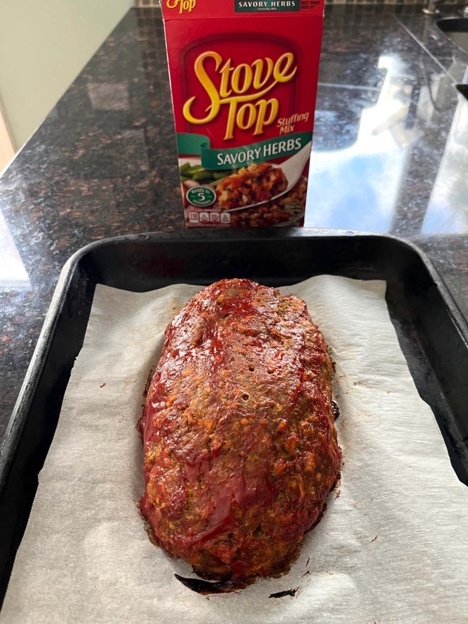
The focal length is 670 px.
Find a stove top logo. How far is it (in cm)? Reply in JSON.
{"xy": [240, 91], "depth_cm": 58.0}
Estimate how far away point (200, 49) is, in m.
0.556
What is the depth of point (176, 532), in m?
0.461
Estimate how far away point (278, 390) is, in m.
0.488
